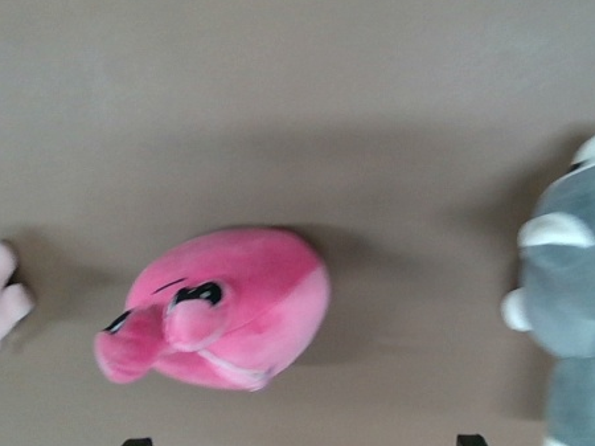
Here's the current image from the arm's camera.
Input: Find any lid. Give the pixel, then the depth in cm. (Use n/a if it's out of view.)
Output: n/a
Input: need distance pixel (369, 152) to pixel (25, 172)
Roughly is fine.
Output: My estimate is 38 cm.
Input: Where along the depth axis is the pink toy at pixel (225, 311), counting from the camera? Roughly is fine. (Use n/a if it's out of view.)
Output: I'd say 37 cm.
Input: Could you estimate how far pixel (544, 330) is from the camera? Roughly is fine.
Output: That's 41 cm.
